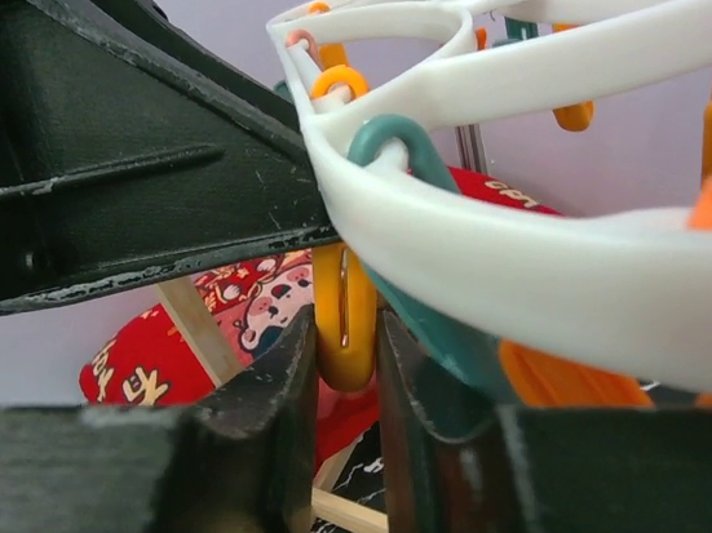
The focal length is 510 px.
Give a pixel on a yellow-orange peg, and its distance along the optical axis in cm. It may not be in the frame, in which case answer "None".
(348, 315), 13 centimetres

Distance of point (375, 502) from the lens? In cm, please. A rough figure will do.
52

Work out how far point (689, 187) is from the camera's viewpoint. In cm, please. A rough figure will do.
52

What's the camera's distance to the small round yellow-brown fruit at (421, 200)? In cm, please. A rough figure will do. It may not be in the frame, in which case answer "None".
None

